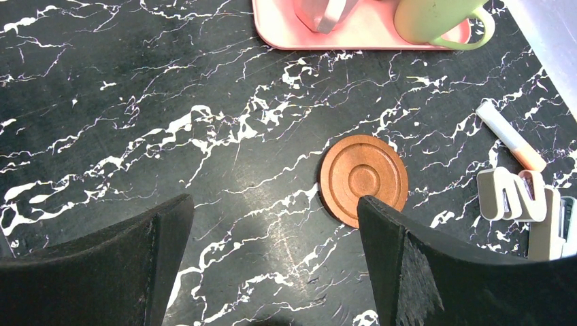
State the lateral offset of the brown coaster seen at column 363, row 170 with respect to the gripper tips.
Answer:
right 3.8 in
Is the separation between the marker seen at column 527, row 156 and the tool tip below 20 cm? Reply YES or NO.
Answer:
NO
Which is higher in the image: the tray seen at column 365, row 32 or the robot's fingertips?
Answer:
the tray seen at column 365, row 32
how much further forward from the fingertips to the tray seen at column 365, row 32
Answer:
about 11.5 in
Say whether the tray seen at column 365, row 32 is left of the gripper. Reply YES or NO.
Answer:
NO
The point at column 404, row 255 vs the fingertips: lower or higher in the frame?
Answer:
lower
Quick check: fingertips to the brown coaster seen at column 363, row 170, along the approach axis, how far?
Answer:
about 5.3 in
